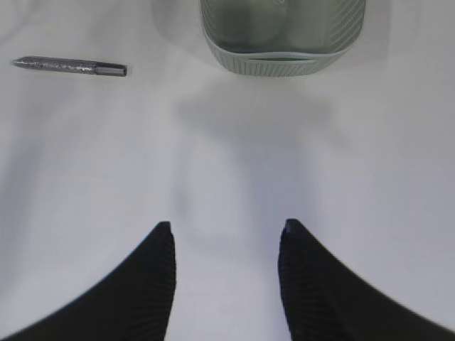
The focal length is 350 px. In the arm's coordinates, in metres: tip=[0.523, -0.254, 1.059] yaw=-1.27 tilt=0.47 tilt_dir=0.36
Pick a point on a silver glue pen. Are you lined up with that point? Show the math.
Silver glue pen: pixel (30, 62)
Going straight down, the gripper lands at: (229, 188)
Error right in the image ≈ -0.225 m
Error up in the image ≈ 0.147 m
Image right, in the arm's axes = (cos(yaw), sin(yaw)) = (cos(-1.27), sin(-1.27)) = (0.296, -0.955)
Image up, in the arm's axes = (-sin(yaw), cos(yaw)) = (0.955, 0.296)
Move = error right * image right + error up * image up = -0.225 * (0.296, -0.955) + 0.147 * (0.955, 0.296) = (0.074, 0.258) m
New position = tip + move = (0.523, -0.254) + (0.074, 0.258) = (0.597, 0.004) m
Distance to move = sqrt(0.074^2 + 0.258^2) = 0.268 m
Lined up (within 0.02 m)? 0.268 >= 0.02, so no
